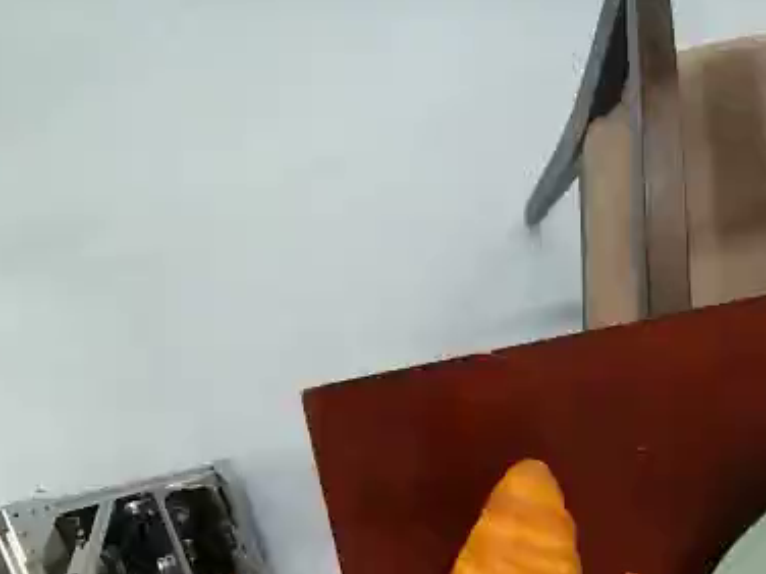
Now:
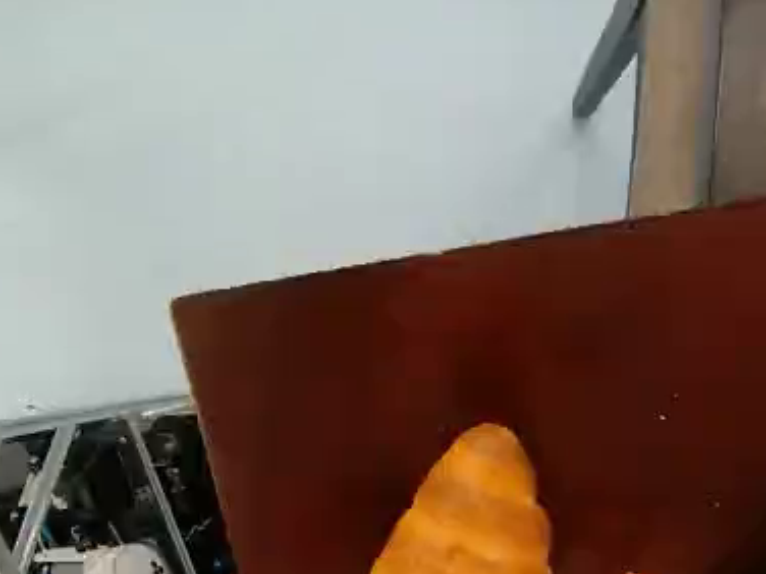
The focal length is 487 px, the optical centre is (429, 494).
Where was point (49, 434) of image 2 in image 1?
[94, 509]
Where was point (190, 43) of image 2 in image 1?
[199, 173]
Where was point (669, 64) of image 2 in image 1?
[606, 197]
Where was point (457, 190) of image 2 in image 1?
[435, 283]
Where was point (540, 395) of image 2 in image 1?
[558, 439]
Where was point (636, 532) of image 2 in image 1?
[631, 527]
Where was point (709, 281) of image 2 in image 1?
[658, 362]
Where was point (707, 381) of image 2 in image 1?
[664, 423]
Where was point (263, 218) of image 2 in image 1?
[266, 313]
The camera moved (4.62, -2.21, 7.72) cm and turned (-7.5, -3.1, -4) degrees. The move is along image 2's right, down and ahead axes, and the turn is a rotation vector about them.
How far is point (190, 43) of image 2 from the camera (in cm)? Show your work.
Same point in image 1: (199, 173)
Lens distortion: too large to triangulate
Depth: about 76.6 cm
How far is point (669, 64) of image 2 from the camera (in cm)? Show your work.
Same point in image 1: (606, 197)
Lens distortion: too large to triangulate
Depth: about 36.0 cm
